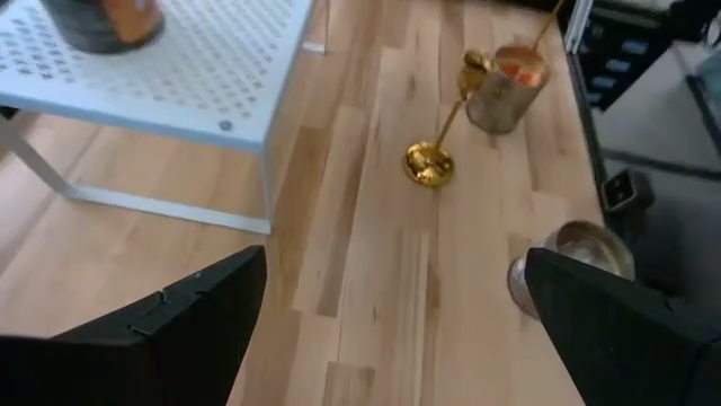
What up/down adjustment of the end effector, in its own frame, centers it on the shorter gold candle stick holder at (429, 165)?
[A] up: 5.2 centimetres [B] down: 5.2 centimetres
B
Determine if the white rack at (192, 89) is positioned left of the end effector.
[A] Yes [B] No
A
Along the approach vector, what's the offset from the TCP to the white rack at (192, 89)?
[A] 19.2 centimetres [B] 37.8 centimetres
A
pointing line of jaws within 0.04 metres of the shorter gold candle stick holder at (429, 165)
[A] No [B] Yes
A
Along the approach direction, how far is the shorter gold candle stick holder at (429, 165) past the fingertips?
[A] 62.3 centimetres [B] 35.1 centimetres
B
